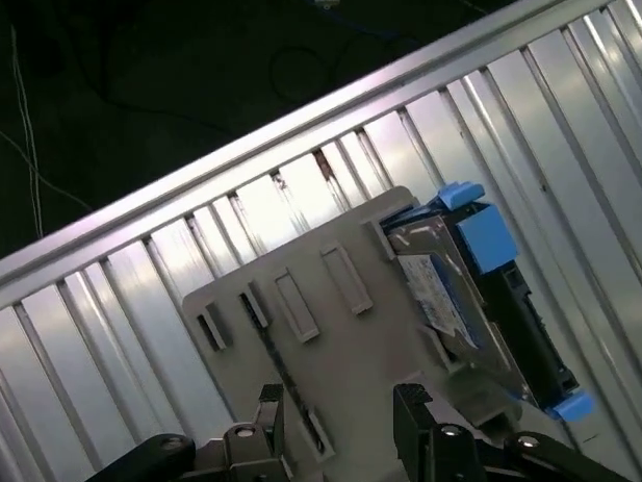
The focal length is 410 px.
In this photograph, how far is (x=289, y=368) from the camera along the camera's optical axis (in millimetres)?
330

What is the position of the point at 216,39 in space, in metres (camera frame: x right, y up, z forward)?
(-0.296, 0.574, 1.165)

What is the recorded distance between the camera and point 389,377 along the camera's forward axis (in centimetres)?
33.2

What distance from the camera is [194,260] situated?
338 millimetres

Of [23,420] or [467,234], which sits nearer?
[467,234]

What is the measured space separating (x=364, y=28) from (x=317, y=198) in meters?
1.024

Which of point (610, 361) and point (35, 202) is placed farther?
point (35, 202)

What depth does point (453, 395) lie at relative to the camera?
0.330m

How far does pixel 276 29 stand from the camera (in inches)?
46.14

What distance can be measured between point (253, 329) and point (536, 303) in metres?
0.235

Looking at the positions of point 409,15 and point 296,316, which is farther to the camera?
point 409,15

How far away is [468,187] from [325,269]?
0.169 meters

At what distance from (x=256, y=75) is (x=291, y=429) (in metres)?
1.061

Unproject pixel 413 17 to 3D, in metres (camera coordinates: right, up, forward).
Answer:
(0.266, 0.644, 1.187)

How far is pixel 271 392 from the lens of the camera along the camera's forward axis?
0.475 ft

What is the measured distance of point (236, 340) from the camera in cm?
32.9

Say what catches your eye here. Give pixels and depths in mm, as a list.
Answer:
- slatted metal table (567, 115): 352 mm
- disk (451, 289): 222 mm

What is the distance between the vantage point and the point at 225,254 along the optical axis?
0.340m
